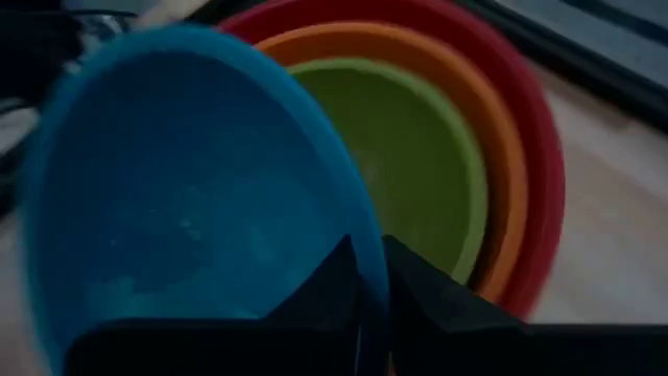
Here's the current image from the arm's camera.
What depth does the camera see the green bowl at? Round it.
around 19 centimetres
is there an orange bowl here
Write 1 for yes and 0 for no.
1
